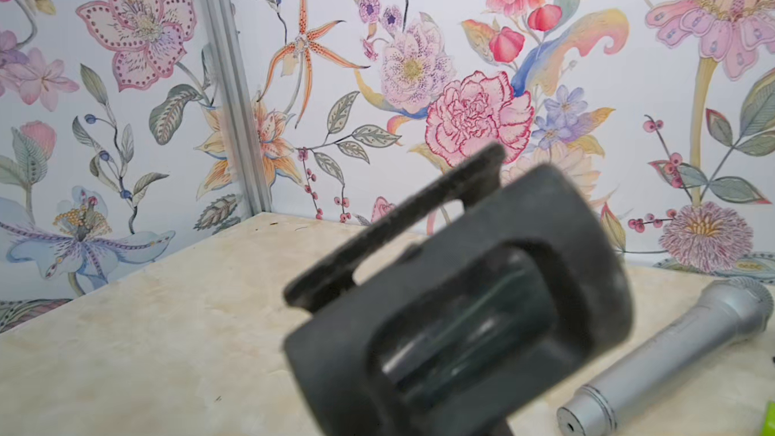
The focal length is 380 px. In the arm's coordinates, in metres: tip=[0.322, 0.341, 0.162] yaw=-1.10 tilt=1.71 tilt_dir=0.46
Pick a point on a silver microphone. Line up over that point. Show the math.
Silver microphone: at (666, 358)
Spot straight below the gripper: below the image
Gap right in the image ≈ 0.168 m
Gap up in the image ≈ 0.170 m
Image right, in the arm's axes = (cos(yaw), sin(yaw)) = (cos(-1.10), sin(-1.10)) = (0.454, -0.891)
Image up, in the arm's axes = (-sin(yaw), cos(yaw)) = (0.891, 0.454)
Move = gap right × image right + gap up × image up = 0.168 × (0.454, -0.891) + 0.170 × (0.891, 0.454) = (0.228, -0.073) m
New position = tip + move = (0.322, 0.341) + (0.228, -0.073) = (0.550, 0.268) m
Distance to move = √(0.228² + (-0.073)²) = 0.239 m
Lined up before the move (within 0.02 m)? 0.239 ≥ 0.02, so no
